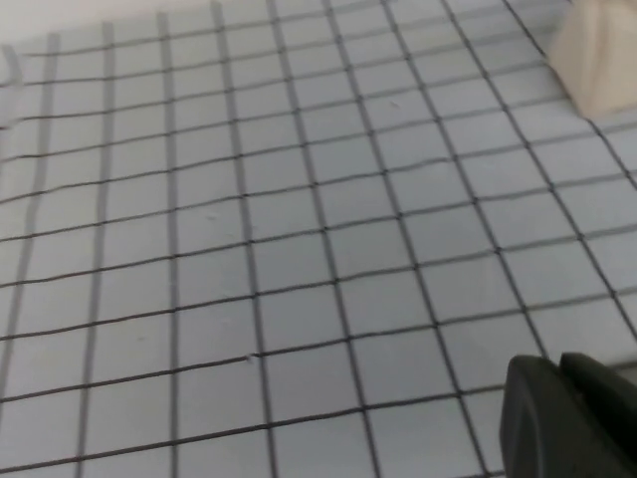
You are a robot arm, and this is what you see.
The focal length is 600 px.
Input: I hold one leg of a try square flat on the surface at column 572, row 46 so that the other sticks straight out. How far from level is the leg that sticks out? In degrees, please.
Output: 5°
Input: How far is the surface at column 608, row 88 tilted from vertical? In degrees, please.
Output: 1°
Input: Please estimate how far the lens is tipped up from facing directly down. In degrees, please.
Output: 39°
